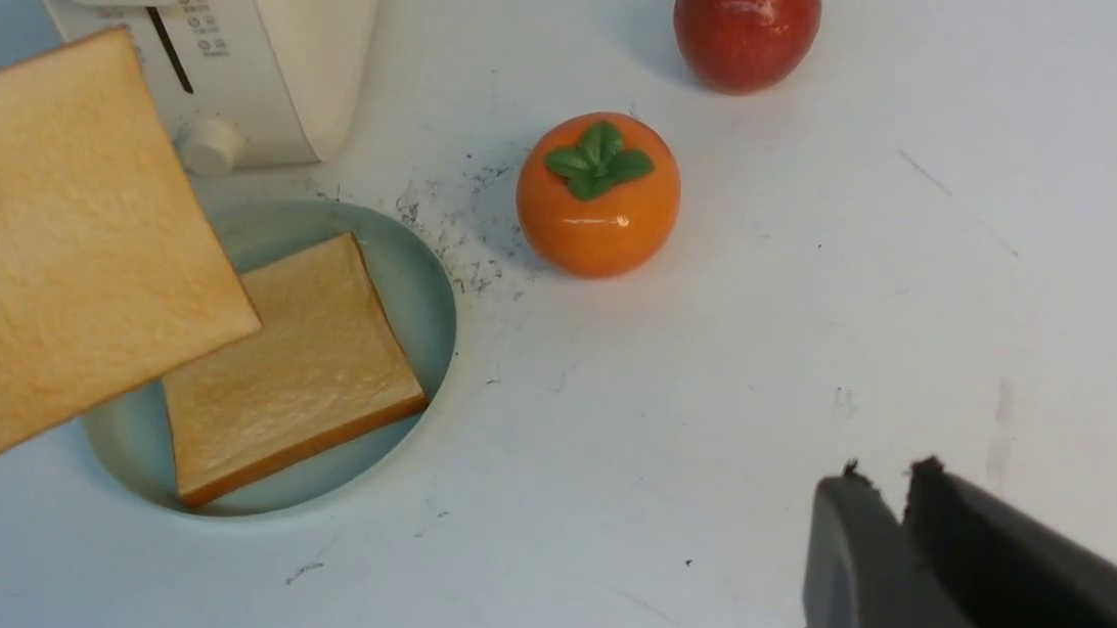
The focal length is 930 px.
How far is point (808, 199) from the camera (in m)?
0.497
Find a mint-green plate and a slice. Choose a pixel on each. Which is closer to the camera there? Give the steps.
Mint-green plate: pixel (268, 232), depth ≈ 51.5 cm
Slice: pixel (295, 391), depth ≈ 42.2 cm
Depths: 42.2 < 51.5
Closer: slice
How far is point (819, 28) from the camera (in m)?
0.578
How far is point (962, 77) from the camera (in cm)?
53.8
